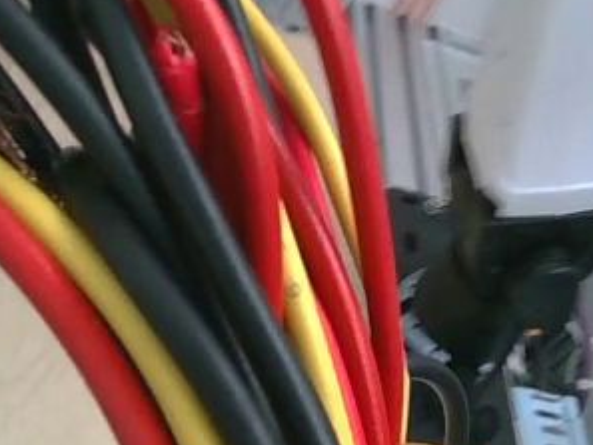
point (564, 404) range from camera - 45.9 centimetres
distance point (564, 404) to point (546, 440) - 3.4 centimetres
distance from camera to point (132, 252) - 6.1 centimetres
point (468, 80) distance from viewpoint - 63.1 centimetres
point (156, 46) vs point (472, 280) nearer camera - point (156, 46)
depth reading for point (546, 440) - 43.5 centimetres
point (232, 330) observed depth - 6.3 centimetres
